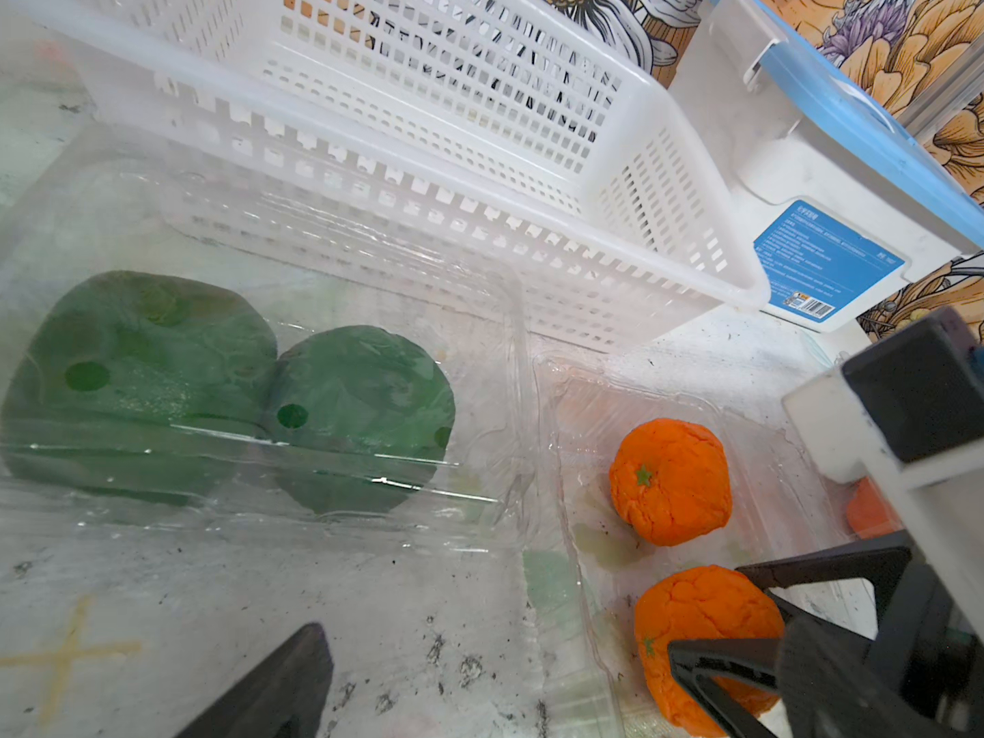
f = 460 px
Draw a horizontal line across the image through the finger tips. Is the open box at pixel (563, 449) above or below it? above
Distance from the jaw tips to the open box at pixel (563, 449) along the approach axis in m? 0.159
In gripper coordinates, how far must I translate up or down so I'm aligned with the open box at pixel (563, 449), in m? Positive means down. 0.059
